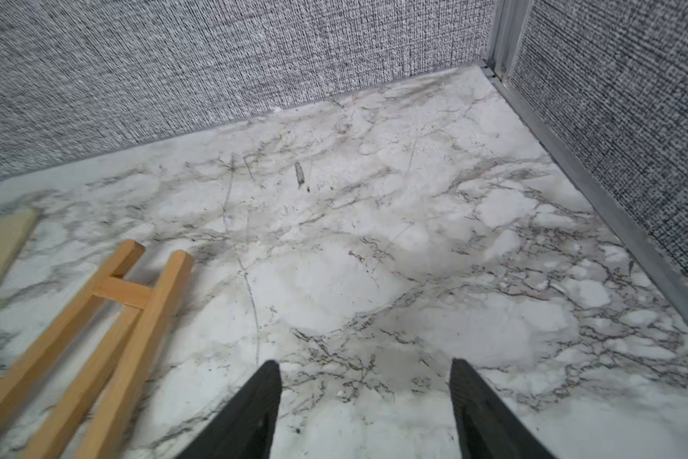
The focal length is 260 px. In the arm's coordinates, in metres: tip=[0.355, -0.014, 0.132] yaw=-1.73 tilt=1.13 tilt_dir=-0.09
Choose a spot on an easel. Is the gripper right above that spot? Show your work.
Easel: at (150, 301)
Spot straight below the gripper: (392, 413)
Gap right in the image ≈ -0.212 m
Gap up in the image ≈ 0.078 m
Image right, in the arm's axes = (cos(yaw), sin(yaw)) = (cos(-1.73), sin(-1.73)) = (-0.159, -0.987)
Image up, in the arm's axes = (-sin(yaw), cos(yaw)) = (0.987, -0.159)
Move = gap right × image right + gap up × image up = -0.212 × (-0.159, -0.987) + 0.078 × (0.987, -0.159) = (0.111, 0.197) m
Target = tip + move = (0.355, -0.014) + (0.111, 0.197) = (0.466, 0.183) m
Length of the move = √(0.111² + 0.197²) = 0.226 m
Lined up (within 0.02 m)? 0.226 ≥ 0.02, so no
